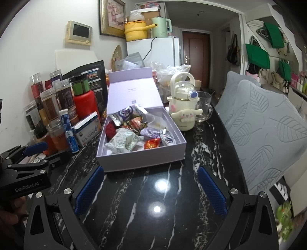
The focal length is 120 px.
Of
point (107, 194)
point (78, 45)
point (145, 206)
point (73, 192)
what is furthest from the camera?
point (78, 45)

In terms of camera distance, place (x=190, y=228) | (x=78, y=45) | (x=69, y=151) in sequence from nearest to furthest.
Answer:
(x=190, y=228) → (x=69, y=151) → (x=78, y=45)

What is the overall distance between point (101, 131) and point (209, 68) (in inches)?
155.65

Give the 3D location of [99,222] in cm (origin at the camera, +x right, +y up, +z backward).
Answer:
(-10.6, -18.8, -17.2)

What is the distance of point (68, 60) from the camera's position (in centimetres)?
44.3

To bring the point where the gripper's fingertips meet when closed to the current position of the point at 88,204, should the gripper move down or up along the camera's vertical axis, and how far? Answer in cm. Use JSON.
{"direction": "down", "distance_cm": 2.3}

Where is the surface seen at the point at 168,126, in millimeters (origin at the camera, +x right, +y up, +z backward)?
(60, 17, -411)

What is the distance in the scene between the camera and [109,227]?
0.540 ft

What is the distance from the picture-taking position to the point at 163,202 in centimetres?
21.4

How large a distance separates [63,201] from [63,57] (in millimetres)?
700

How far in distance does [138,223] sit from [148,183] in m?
0.10

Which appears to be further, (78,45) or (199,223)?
(78,45)

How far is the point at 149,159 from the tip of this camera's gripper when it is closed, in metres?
0.16

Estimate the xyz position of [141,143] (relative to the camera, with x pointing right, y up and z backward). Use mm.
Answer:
(-29, -38, -369)

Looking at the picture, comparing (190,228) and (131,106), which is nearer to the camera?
(190,228)

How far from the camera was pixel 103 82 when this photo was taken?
497mm

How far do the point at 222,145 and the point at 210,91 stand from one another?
3524mm

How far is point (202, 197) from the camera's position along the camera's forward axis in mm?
211

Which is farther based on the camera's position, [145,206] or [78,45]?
[78,45]

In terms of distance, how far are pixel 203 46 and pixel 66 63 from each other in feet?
12.95

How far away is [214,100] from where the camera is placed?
259.4cm

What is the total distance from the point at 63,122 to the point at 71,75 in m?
0.28

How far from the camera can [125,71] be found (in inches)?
20.71

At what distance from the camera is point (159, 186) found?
0.25m

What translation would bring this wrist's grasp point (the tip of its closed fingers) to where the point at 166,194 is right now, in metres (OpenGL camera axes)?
(0.032, -0.101, -0.099)

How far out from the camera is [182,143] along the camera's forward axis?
0.28 metres

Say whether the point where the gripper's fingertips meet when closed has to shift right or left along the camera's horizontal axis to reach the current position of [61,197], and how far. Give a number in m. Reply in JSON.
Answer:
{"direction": "left", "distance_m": 0.065}
